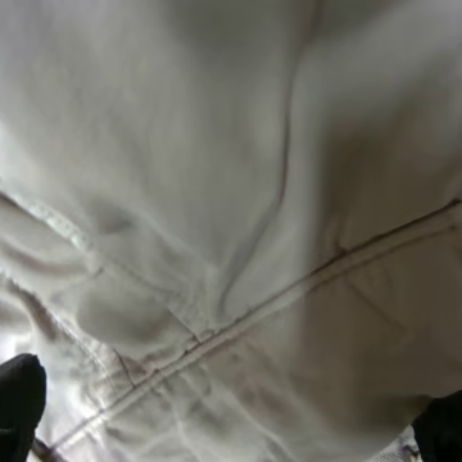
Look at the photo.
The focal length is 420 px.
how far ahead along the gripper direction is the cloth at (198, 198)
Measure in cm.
1.8 centimeters
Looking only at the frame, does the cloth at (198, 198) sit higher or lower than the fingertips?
higher
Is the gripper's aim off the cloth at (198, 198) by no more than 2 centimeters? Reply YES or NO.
NO
